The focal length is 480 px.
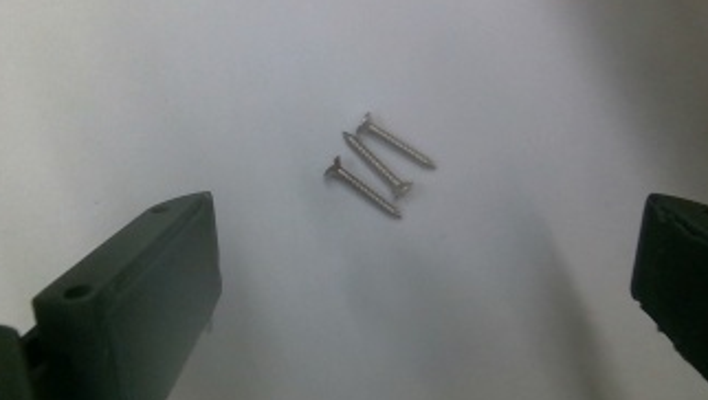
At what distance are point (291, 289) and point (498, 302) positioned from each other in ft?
0.189

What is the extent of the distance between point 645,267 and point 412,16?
9.0cm

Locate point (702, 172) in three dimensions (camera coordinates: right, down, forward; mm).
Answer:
(97, -8, 127)

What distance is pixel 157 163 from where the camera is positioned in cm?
14.1

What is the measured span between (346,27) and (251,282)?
0.255 ft

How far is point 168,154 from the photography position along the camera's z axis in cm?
14.1

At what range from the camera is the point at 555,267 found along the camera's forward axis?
0.425ft

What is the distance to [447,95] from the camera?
0.134 metres

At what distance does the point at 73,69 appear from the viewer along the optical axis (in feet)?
0.473

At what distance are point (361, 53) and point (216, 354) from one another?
0.094m

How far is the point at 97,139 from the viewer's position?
0.143 meters

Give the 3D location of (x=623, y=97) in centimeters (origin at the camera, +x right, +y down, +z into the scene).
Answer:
(7.6, -2.9, 12.9)

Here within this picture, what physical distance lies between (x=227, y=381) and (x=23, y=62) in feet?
0.364

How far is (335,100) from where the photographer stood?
0.137m

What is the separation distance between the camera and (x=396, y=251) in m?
0.134

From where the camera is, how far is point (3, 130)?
145mm

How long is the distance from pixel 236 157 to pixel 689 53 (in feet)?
0.435

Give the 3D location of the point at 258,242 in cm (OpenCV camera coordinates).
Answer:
(-2.7, 1.2, 13.7)
